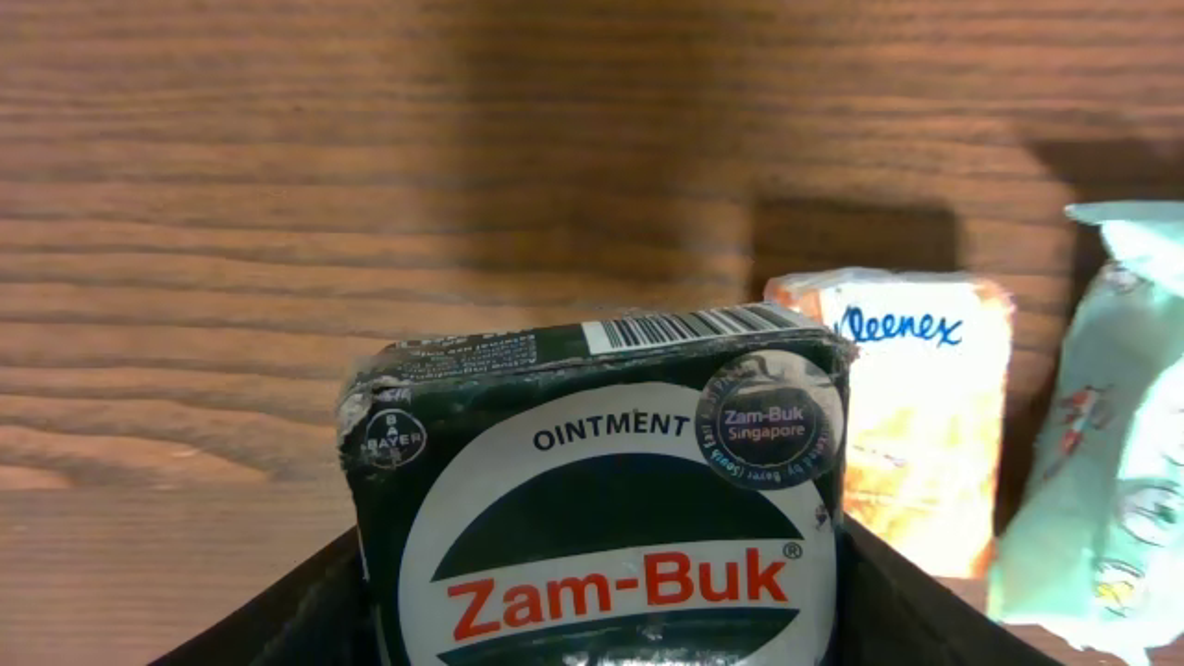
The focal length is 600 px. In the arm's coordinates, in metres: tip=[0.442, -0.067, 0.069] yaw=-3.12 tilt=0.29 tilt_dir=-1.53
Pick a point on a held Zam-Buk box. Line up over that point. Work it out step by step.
Held Zam-Buk box: pixel (602, 500)
Spot straight below the gripper: (590, 546)
Gap right in the image ≈ 0.001 m
Gap up in the image ≈ 0.018 m
Image right, in the arm's axes = (cos(yaw), sin(yaw)) = (cos(-3.12), sin(-3.12)) = (-1.000, -0.022)
Image up, in the arm's axes = (-sin(yaw), cos(yaw)) = (0.022, -1.000)
Move = gap right * image right + gap up * image up = 0.001 * (-1.000, -0.022) + 0.018 * (0.022, -1.000) = (-0.001, -0.018) m
Target = tip + move = (0.442, -0.067) + (-0.001, -0.018) = (0.441, -0.085) m
Distance to move = sqrt((-0.001)^2 + (-0.018)^2) = 0.018 m
Already lined up (within 0.02 m)? 0.018 < 0.02, so yes
